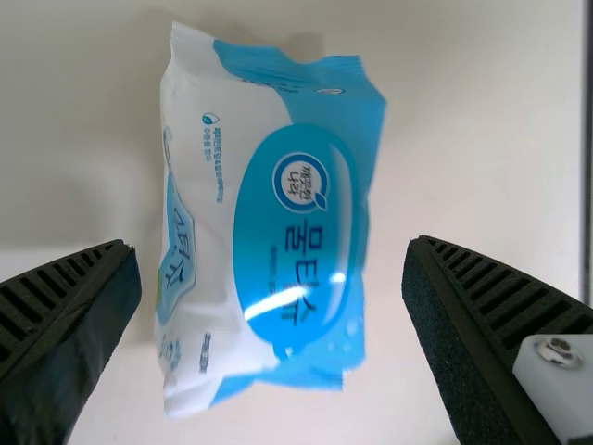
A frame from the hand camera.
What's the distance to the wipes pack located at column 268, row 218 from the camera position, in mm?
around 106 millimeters
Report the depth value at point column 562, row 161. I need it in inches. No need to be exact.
around 10 inches
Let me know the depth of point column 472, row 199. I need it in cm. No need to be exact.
around 21 centimeters
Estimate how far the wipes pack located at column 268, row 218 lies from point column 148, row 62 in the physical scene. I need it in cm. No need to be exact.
around 8 centimeters
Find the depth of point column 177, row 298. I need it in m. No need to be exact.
around 0.11 meters
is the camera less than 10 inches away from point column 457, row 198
yes
